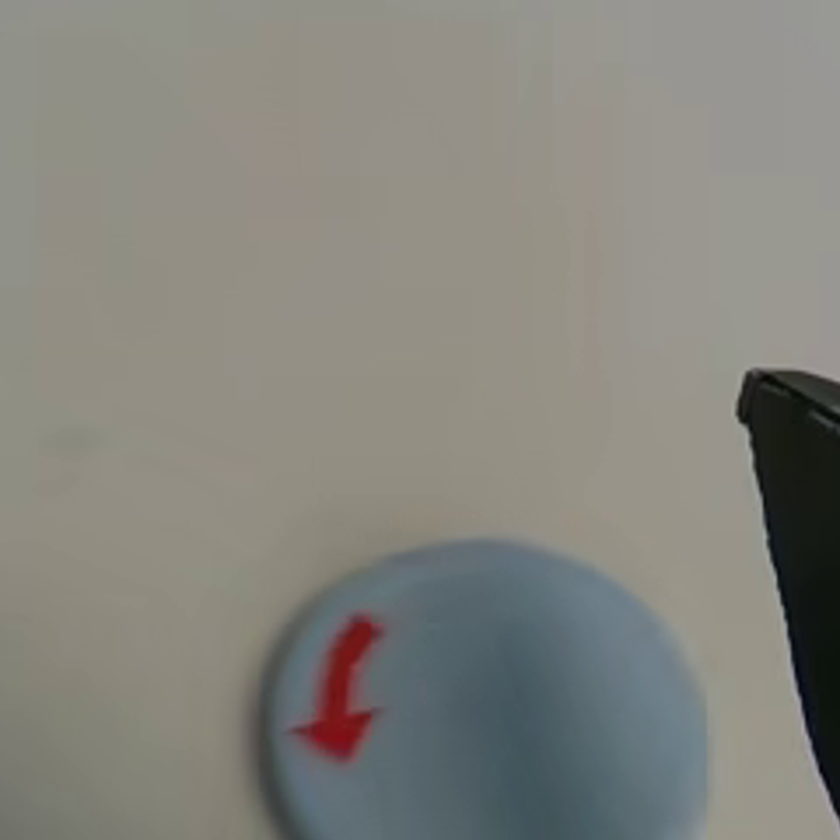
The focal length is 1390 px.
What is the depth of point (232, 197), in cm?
22.0
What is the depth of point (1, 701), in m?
0.161
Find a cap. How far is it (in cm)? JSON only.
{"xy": [488, 740], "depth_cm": 15.1}
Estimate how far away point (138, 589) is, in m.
0.171
